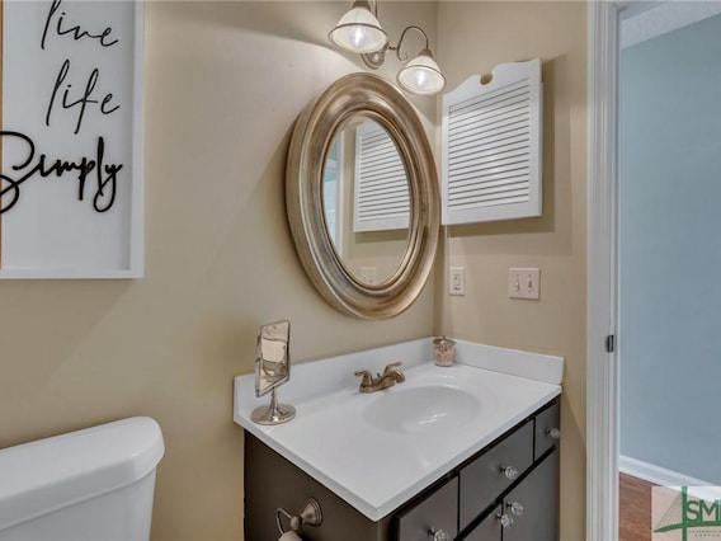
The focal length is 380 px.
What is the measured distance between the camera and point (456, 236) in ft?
5.15

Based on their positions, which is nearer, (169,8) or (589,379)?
(169,8)

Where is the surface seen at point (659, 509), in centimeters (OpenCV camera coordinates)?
(151, 121, 185)

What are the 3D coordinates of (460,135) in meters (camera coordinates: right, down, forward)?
(0.40, -0.54, 1.50)

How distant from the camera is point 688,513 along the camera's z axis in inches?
70.5

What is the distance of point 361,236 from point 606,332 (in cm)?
86

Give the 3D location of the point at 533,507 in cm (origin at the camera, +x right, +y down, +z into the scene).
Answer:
(52, 71, 112)

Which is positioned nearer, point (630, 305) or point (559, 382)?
point (559, 382)

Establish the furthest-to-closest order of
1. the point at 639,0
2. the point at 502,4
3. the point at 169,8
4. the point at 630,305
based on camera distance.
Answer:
the point at 630,305 → the point at 502,4 → the point at 639,0 → the point at 169,8

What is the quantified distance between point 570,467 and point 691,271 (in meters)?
1.42

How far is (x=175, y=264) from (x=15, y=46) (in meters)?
0.49

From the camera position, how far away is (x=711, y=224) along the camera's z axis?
1.88 metres

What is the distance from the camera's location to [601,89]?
3.92 feet

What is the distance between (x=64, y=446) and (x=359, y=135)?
45.1 inches

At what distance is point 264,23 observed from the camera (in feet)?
3.57

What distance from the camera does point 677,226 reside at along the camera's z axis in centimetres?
198

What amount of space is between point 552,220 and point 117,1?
135cm

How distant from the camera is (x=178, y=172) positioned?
0.94m

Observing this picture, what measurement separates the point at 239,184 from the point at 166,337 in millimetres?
429

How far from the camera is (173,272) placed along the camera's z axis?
0.93 meters

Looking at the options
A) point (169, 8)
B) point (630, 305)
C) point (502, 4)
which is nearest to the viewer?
point (169, 8)

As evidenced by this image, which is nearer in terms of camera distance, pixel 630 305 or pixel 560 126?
pixel 560 126

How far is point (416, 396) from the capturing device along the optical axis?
1286mm
